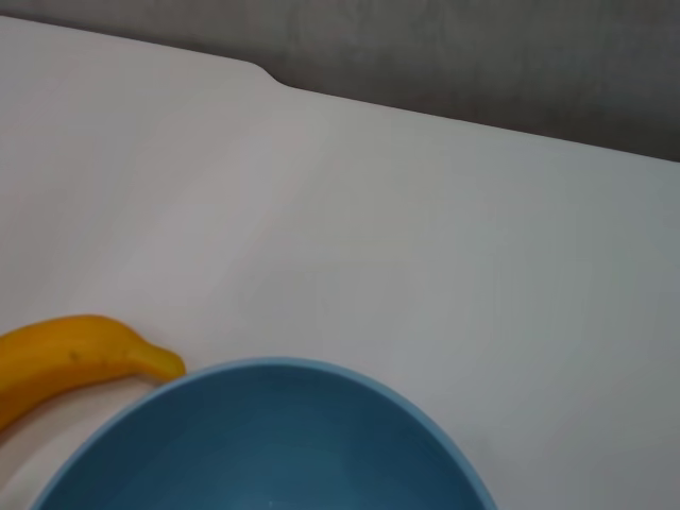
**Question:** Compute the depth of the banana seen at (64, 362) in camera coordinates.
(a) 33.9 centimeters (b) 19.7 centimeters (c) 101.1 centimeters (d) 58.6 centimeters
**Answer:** a

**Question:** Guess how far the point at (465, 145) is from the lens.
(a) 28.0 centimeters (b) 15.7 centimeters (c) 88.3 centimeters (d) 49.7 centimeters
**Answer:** d

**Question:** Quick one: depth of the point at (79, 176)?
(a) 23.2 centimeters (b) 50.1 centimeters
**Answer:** b

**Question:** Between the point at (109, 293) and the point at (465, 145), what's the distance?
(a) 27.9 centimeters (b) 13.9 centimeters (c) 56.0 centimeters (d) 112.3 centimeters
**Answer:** a

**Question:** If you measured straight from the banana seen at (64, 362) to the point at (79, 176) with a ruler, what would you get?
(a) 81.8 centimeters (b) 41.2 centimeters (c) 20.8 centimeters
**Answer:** c

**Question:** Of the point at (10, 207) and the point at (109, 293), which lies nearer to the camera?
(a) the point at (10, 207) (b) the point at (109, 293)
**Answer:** b

